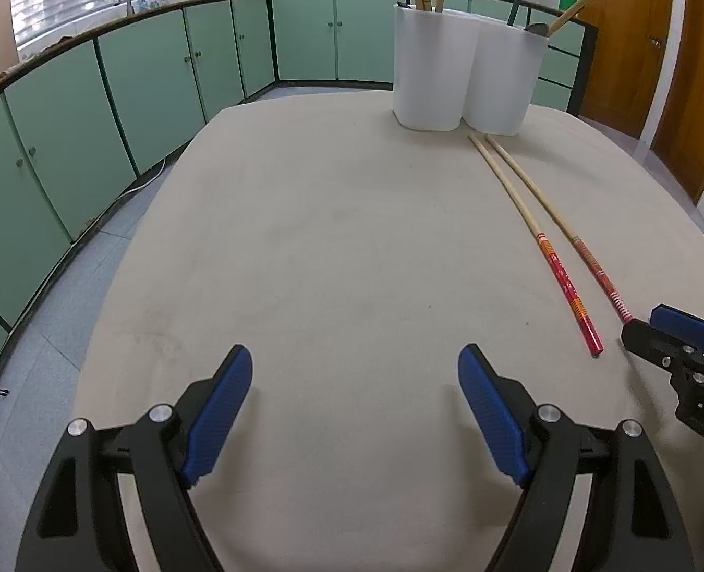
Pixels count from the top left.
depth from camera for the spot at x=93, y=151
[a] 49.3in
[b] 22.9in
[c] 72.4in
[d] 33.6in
d

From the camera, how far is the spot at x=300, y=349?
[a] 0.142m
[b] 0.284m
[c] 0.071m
a

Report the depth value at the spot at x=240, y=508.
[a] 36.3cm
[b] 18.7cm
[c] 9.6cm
c

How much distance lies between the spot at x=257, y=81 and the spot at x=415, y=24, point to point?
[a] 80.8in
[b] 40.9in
a

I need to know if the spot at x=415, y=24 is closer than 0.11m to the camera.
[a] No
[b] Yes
a

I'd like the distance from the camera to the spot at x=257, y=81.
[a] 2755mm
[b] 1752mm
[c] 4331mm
b

